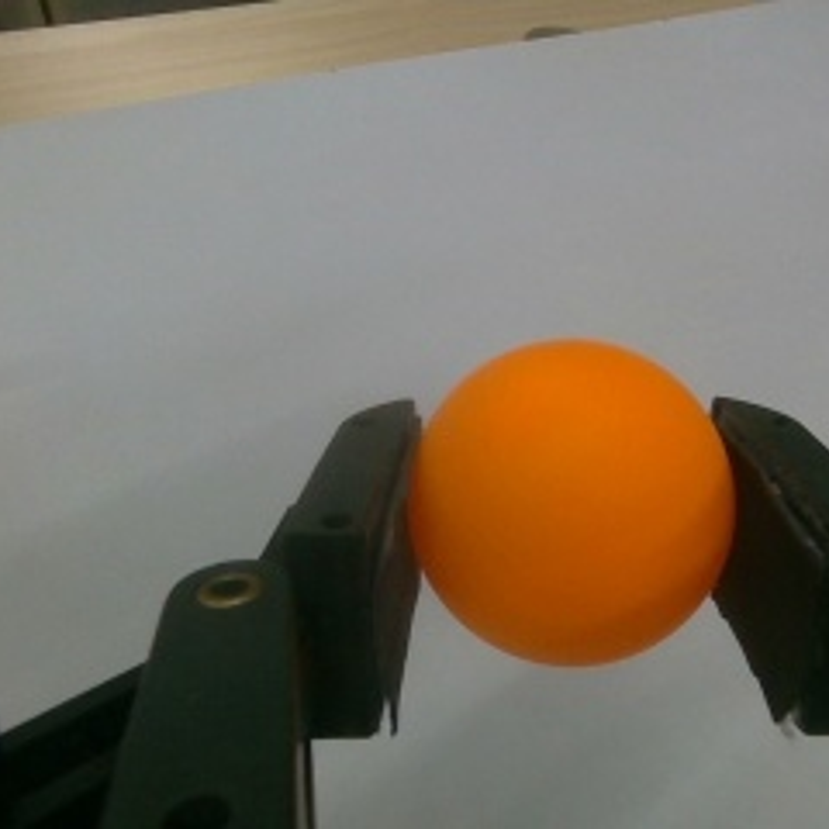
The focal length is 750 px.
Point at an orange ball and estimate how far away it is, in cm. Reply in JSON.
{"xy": [575, 481], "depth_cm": 6.8}
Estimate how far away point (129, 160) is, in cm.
25.9
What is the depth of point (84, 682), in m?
0.160
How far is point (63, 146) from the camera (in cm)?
25.7
